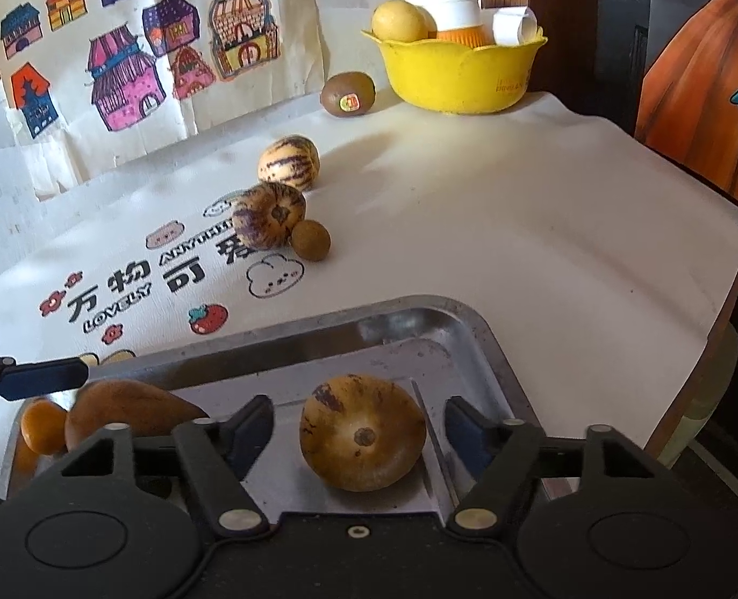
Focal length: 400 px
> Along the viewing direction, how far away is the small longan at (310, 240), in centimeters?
26 cm
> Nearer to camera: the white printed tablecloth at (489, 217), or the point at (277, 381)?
the point at (277, 381)
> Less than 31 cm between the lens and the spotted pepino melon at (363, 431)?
yep
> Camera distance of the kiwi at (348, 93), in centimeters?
42 cm
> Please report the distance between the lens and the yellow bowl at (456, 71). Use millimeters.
357 mm
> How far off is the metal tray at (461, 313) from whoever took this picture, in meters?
0.21 m
